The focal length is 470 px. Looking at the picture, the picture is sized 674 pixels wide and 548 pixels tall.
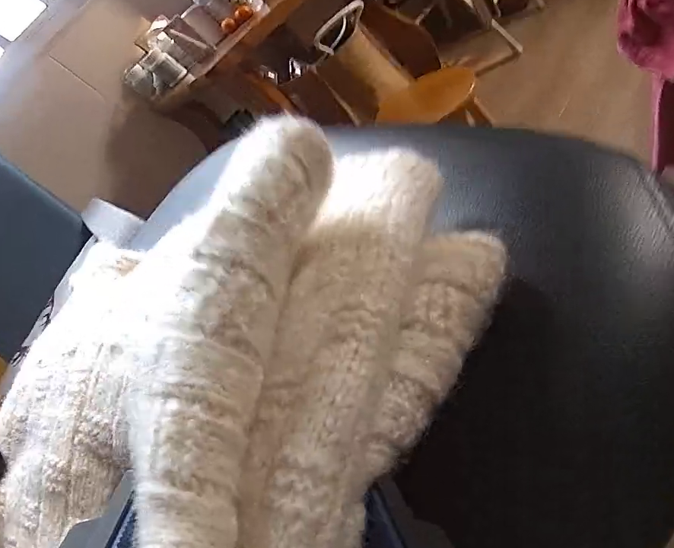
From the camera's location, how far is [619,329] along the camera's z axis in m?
0.135

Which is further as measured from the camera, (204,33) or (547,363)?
(204,33)

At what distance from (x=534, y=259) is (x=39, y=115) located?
140.0cm

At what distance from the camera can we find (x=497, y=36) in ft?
4.677

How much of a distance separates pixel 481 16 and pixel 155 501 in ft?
5.202

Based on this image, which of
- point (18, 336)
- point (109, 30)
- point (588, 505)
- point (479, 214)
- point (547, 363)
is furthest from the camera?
point (109, 30)

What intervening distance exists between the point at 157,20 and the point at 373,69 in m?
0.675

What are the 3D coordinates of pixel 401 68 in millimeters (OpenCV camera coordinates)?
(187, -553, 1169)

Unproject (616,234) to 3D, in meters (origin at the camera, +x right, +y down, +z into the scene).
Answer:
(0.108, -0.019, 0.158)

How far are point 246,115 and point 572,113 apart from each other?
90.8cm

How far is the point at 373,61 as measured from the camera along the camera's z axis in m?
1.069

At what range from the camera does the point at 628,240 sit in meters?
0.154

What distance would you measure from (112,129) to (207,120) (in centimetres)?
28.6

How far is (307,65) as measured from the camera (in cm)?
104.2

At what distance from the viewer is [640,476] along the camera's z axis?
10.4cm

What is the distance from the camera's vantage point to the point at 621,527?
99mm

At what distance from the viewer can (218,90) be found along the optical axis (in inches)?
50.80

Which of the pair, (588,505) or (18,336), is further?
(18,336)

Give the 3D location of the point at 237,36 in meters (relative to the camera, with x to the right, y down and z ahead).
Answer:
(-0.194, -0.535, 0.935)

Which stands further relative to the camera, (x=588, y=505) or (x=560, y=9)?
(x=560, y=9)

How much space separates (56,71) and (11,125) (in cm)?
21.0

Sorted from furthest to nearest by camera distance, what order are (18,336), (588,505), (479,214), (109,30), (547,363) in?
(109,30) → (18,336) → (479,214) → (547,363) → (588,505)

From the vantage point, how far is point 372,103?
1.125m
